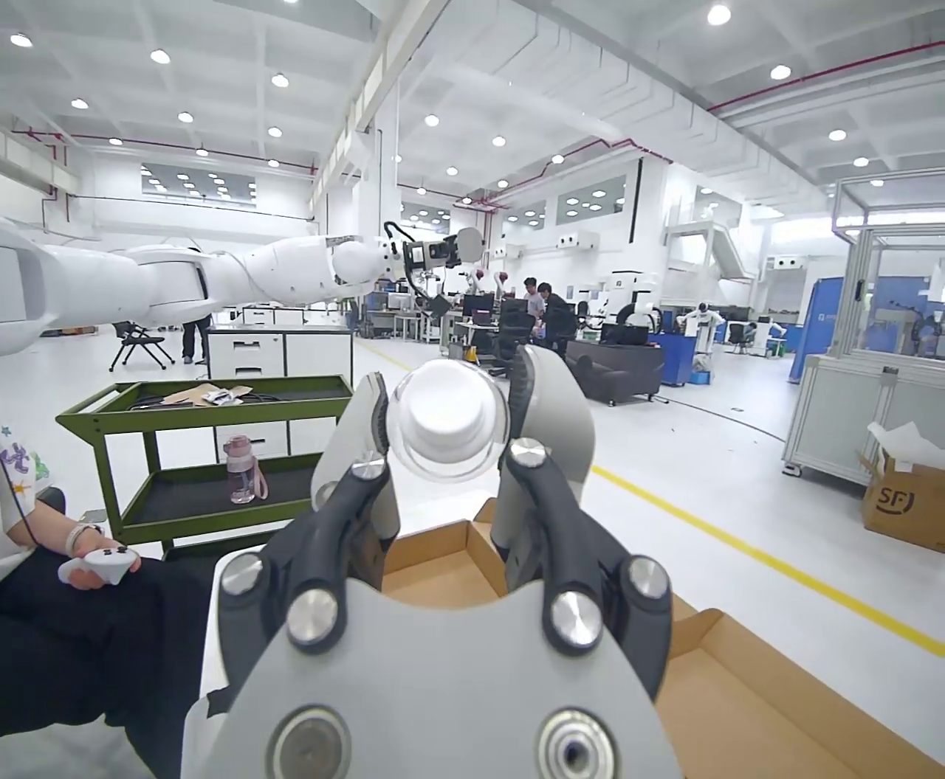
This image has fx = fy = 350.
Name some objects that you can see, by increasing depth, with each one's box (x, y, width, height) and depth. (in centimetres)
1. green utility cart: [57, 376, 295, 175], 103.8 cm
2. pink water bottle: [224, 435, 44, 69], 110.1 cm
3. white drawer cabinet: [208, 330, 78, 52], 172.7 cm
4. white drawer cabinet: [285, 332, 67, 49], 186.8 cm
5. white drawer cabinet: [216, 422, 73, 40], 191.9 cm
6. white drawer cabinet: [289, 418, 47, 37], 203.0 cm
7. black sofa: [566, 340, 98, 66], 340.3 cm
8. black office chair: [489, 300, 46, 78], 449.2 cm
9. black office chair: [728, 323, 24, 31], 562.8 cm

